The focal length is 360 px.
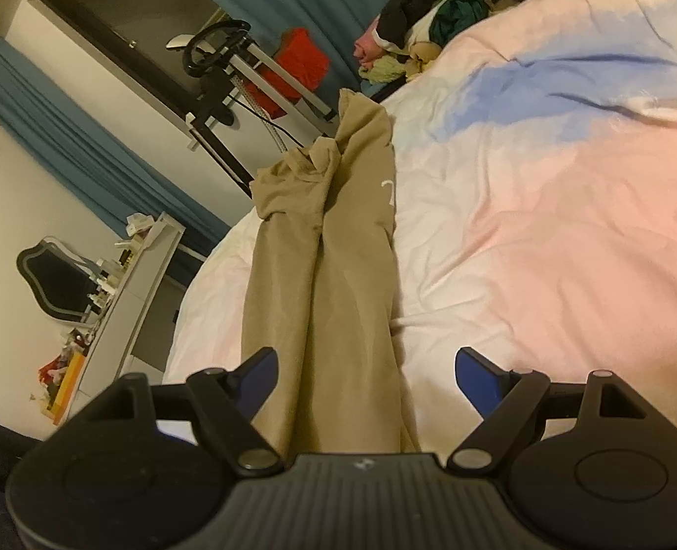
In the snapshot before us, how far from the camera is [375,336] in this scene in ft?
0.923

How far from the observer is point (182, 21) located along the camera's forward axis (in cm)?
135.7

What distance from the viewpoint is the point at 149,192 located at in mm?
1721

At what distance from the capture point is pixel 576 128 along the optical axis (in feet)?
0.825

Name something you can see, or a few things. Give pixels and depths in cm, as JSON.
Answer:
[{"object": "shelf", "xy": [124, 301], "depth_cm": 132.4}, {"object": "pastel bedspread", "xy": [582, 217], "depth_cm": 21.0}]

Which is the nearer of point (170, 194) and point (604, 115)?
point (604, 115)

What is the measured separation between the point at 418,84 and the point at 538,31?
0.217 meters

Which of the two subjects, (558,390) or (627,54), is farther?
(627,54)

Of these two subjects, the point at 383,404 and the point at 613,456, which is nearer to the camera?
the point at 613,456

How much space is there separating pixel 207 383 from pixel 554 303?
0.670 feet

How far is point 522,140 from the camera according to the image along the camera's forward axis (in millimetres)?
294

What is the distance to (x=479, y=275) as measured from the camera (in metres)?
0.259

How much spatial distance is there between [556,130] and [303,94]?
3.539 ft

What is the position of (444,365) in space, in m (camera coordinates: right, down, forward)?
(0.072, 0.063, 0.237)

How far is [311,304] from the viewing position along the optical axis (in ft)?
1.252

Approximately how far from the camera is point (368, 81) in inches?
49.63

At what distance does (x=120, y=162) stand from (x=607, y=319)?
2.021 meters

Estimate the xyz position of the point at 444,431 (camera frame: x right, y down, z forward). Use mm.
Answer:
(66, 101, 210)
